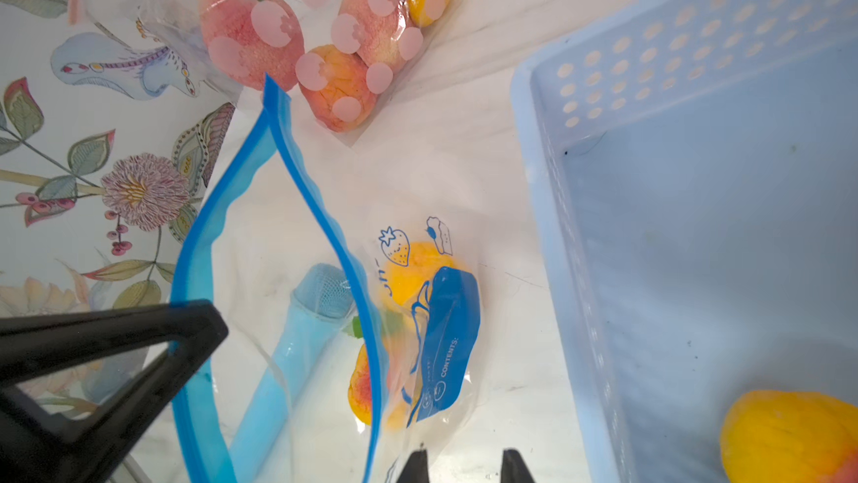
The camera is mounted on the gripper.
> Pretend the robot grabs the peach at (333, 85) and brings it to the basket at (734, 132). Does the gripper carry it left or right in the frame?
right
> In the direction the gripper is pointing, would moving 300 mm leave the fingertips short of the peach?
nope
